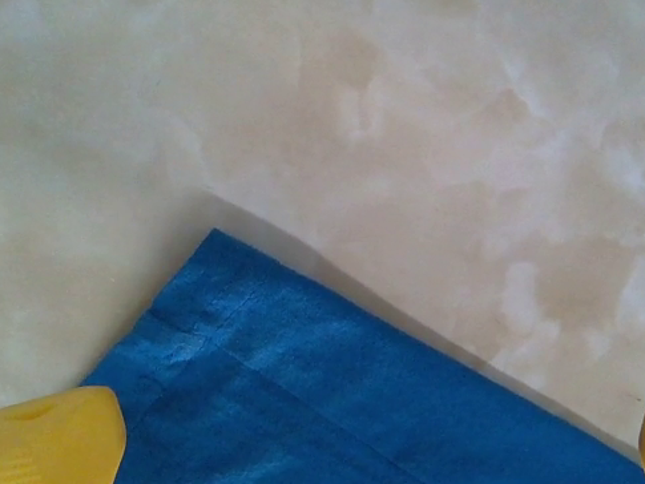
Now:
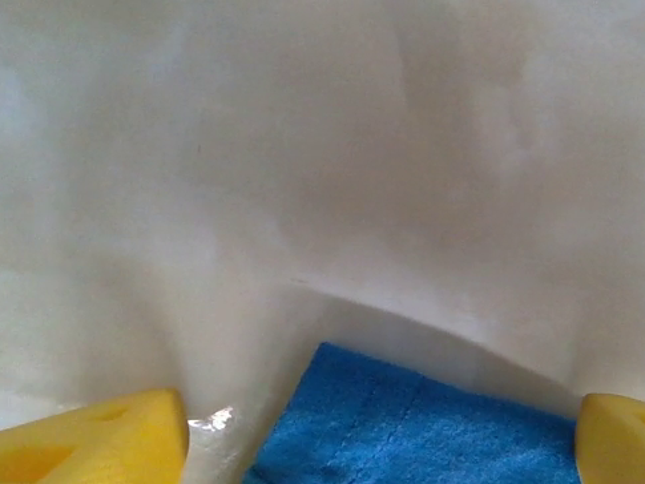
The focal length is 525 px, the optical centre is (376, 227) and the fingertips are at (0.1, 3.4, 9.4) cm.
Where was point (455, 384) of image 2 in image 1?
[299, 271]
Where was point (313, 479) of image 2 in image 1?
[194, 318]
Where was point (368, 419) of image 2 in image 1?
[240, 278]
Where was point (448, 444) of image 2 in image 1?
[289, 307]
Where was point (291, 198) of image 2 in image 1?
[214, 129]
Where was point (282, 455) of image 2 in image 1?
[175, 298]
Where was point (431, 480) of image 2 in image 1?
[273, 334]
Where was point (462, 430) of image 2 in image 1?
[299, 298]
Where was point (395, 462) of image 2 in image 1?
[251, 316]
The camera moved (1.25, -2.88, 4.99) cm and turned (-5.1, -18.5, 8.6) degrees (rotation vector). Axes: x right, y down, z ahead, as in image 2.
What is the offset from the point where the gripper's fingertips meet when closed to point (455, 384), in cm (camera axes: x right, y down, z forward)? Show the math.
In image 1: (299, 271)
Lens distortion: small
With the camera's turn undone = (299, 271) rotated by (5.1, 18.5, -8.6) degrees = (473, 222)
Disparity in y = 222 - 384 = -162 px
Pixels from centre = 222 - 227 = -5 px
Depth = (focal length × move down - pixels from centre × move ahead) / disparity = (525 × (-2.88) - (-5) × 4.99) / (-162) = (-1512 - (-24.95)) / (-162) = -1487.05 / (-162) = 9.2 cm
Right of the camera = (x - centre x) × depth / focal length = (455 - 376) × 9.2 / 525 = 1.4 cm
Down from the camera = (y - centre y) × depth / focal length = (384 - 227) × 9.2 / 525 = 2.8 cm
Offset = (right, down, depth) - fingertips = (1.4, 2.8, 9.2) - (0.1, 3.4, 9.4) = (1.3, -0.6, -0.2) cm
Between the fingers? yes
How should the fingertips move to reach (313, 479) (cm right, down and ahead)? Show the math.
In image 1: (194, 318)
Lens distortion: small
With the camera's turn undone = (194, 318) rotated by (5.1, 18.5, -8.6) degrees = (382, 279)
Disparity in y = 279 - 479 = -200 px
Pixels from centre = 279 - 227 = 52 px
Depth = (focal length × move down - pixels from centre × move ahead) / disparity = (525 × (-2.88) - 52 × 4.99) / (-200) = (-1512 - 259.48) / (-200) = -1771.48 / (-200) = 8.9 cm
Right of the camera = (x - centre x) × depth / focal length = (313 - 376) × 8.9 / 525 = -1.1 cm
Down from the camera = (y - centre y) × depth / focal length = (479 - 227) × 8.9 / 525 = 4.3 cm
Offset = (right, down, depth) - fingertips = (-1.1, 4.3, 8.9) - (0.1, 3.4, 9.4) = (-1.2, 0.9, -0.5) cm
Between the fingers? yes
